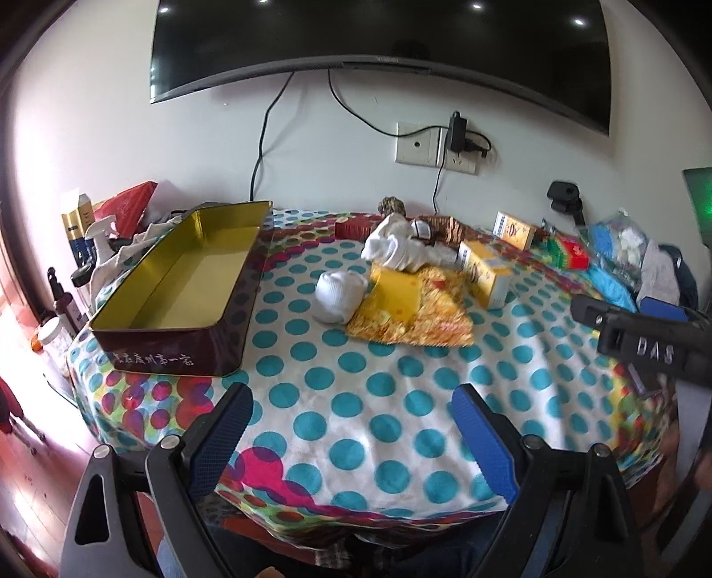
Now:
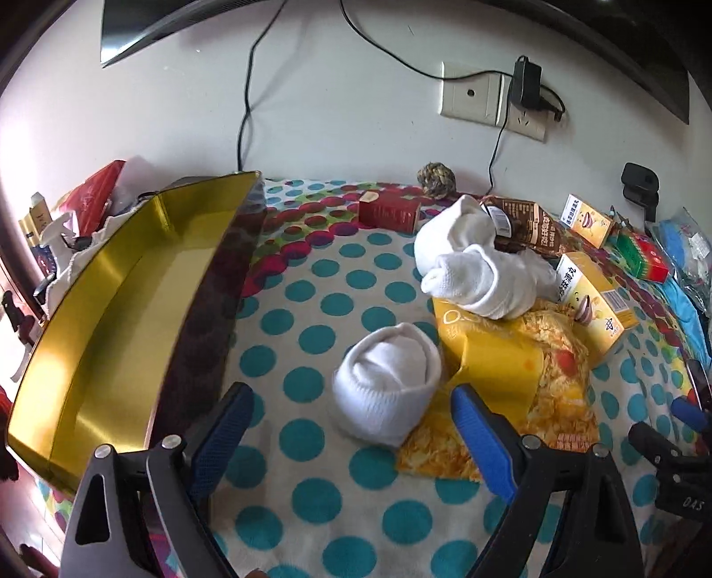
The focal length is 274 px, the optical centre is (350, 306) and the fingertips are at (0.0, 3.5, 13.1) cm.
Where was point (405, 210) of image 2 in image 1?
[364, 227]
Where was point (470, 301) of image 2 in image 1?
[384, 260]
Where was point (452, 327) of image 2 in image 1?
[375, 272]
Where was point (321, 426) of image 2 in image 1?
[308, 321]
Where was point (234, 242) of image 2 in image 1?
[255, 246]
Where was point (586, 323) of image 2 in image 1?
[476, 281]
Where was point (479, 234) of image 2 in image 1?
[398, 232]
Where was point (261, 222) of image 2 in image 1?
[271, 235]
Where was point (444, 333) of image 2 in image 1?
[372, 276]
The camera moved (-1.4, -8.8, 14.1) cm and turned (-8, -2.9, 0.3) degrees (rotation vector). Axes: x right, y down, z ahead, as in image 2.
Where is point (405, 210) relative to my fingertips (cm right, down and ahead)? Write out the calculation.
Same point in image 1: (364, 227)
Lens distortion: small
Without the rotation = (364, 227) rotated by (8, 2.9, -0.3) degrees = (379, 183)
Shift in y = 183 − 210 = -27 px
Pixels from centre = 183 − 306 = -123 px
Depth = (focal length × move down − pixels from centre × move ahead) / shift = (274 × (-8.8) − (-123) × 14.1) / (-27) = (-2411.2 − (-1734.3)) / (-27) = -676.9 / (-27) = 25.1 cm
Right of the camera ≈ 5.3 cm
Down from the camera ≈ -9.3 cm
Offset = (right, down, depth) − fingertips = (5.3, -9.3, 25.1) − (0.0, 3.5, 13.1) = (5.3, -12.8, 12.0) cm
Between the fingers? no
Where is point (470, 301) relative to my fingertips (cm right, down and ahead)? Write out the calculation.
Same point in image 1: (384, 260)
Lens distortion: small
Without the rotation = (384, 260) rotated by (8, 2.9, -0.3) degrees = (399, 219)
Shift in y = 219 − 301 = -82 px
Pixels from centre = 219 − 306 = -87 px
Depth = (focal length × move down − pixels from centre × move ahead) / shift = (274 × (-8.8) − (-87) × 14.1) / (-82) = (-2411.2 − (-1226.7)) / (-82) = -1184.5 / (-82) = 14.4 cm
Right of the camera ≈ 6.7 cm
Down from the camera ≈ -0.3 cm
Offset = (right, down, depth) − fingertips = (6.7, -0.3, 14.4) − (0.0, 3.5, 13.1) = (6.7, -3.8, 1.3) cm
Between the fingers? no
